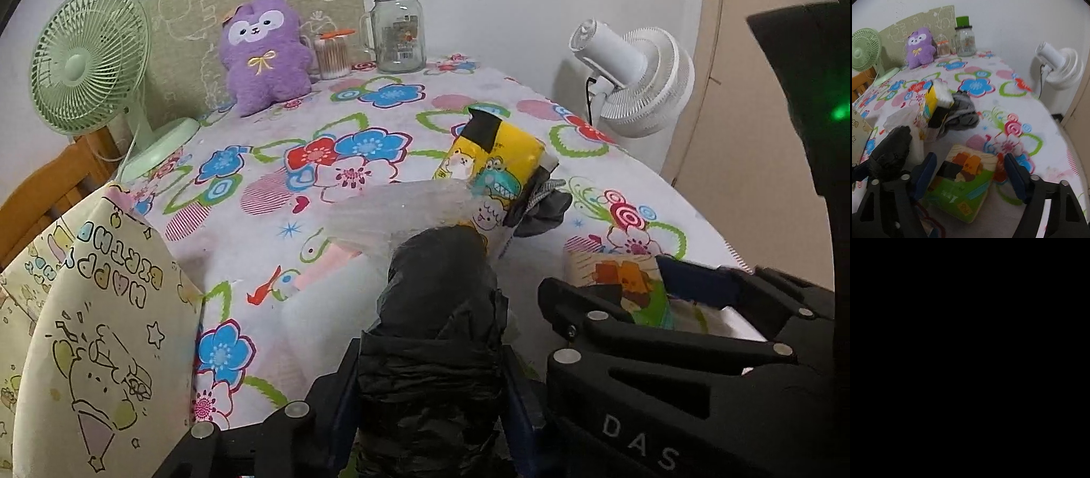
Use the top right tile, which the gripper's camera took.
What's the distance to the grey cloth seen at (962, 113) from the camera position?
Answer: 14.4 centimeters.
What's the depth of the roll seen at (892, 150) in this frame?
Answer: 9.1 centimeters.
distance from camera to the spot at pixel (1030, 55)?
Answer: 55.7 centimeters.
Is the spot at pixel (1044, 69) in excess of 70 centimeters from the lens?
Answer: No.
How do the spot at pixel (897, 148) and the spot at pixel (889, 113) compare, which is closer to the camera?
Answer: The spot at pixel (897, 148).
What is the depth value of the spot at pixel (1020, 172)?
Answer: 7.6 centimeters.
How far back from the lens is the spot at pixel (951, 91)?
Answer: 24.1 centimeters.
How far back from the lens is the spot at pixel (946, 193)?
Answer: 8.4 centimeters.
